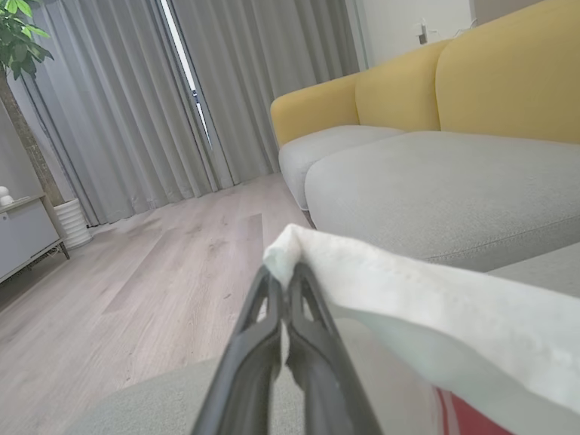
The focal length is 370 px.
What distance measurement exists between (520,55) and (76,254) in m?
2.829

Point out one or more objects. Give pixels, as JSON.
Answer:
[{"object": "white cloth", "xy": [479, 334]}]

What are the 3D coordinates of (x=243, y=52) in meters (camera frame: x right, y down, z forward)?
(-0.417, -1.462, 3.362)

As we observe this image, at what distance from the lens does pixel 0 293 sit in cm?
223.7

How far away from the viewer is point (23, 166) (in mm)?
2880

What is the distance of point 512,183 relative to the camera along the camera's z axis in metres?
0.648

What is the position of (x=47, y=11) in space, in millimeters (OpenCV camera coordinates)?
(-2058, -1749, 3127)

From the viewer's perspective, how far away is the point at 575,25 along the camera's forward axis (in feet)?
2.722

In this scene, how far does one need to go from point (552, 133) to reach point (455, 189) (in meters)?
0.473

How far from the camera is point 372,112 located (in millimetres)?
2340

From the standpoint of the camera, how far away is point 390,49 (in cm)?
266.3

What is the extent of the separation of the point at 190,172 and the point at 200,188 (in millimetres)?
181

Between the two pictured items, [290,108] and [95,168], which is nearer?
[290,108]

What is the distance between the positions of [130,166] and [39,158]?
81.8 cm

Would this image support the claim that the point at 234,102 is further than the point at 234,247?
Yes

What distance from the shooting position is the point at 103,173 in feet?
11.446

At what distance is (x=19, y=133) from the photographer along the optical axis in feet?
8.850

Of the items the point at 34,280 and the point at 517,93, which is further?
the point at 34,280
